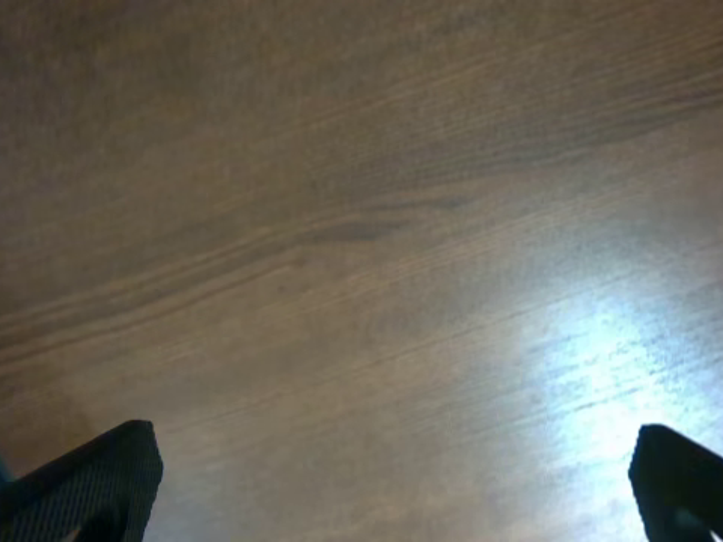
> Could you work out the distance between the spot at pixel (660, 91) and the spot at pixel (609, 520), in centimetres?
About 28.0 centimeters.
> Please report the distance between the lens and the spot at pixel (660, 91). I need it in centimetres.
About 25.6 centimeters.
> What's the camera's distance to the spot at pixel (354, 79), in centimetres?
About 25.9 centimeters.
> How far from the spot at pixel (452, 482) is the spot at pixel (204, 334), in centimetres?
About 18.5 centimeters.
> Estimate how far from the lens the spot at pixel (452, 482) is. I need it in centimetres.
About 31.8 centimeters.
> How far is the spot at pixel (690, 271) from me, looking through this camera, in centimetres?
About 28.0 centimeters.
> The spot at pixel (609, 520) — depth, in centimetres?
About 32.4 centimeters.
